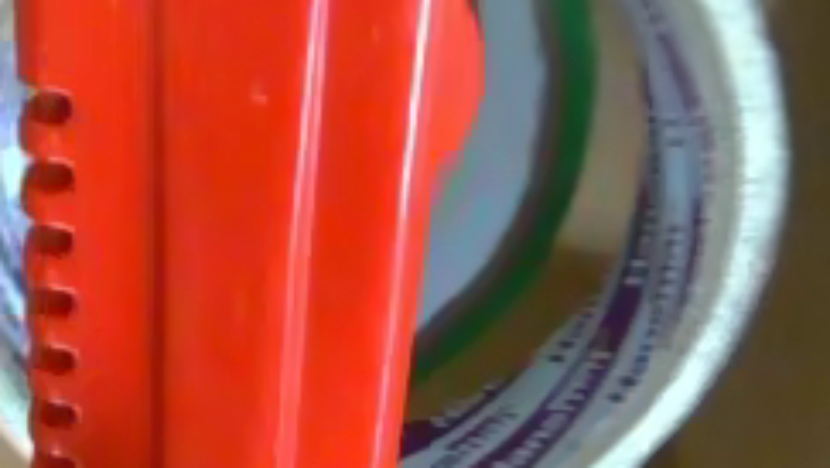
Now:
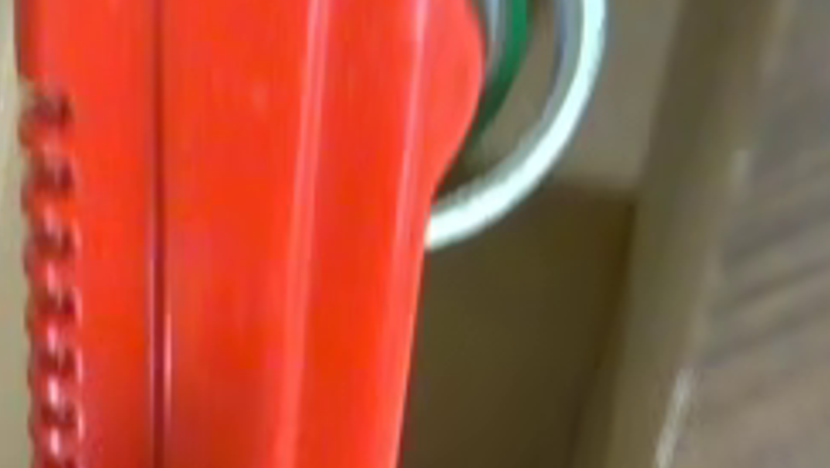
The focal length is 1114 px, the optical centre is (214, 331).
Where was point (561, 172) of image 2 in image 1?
[576, 232]
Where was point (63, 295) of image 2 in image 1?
moved
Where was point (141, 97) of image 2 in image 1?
moved
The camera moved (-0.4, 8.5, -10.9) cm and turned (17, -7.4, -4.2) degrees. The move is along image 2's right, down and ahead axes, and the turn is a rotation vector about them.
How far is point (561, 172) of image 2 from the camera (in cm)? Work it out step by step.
Same point in image 1: (576, 232)
Lens distortion: small
With the camera's turn undone = (576, 232) rotated by (-17, 7.4, 4.2) degrees = (748, 605)
Disparity in y = 605 - 172 = 433 px
Pixels from centre = 605 - 331 = 274 px
Depth = (focal length * move down - pixels from centre * move ahead) / disparity = (1114 * 8.5 - 274 * (-10.9)) / 433 = (9469 - (-2986.6)) / 433 = 12455.6 / 433 = 28.8 cm
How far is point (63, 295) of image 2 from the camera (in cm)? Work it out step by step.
Same point in image 1: it moved, so can't triangulate
Estimated depth ~ 6.8 cm
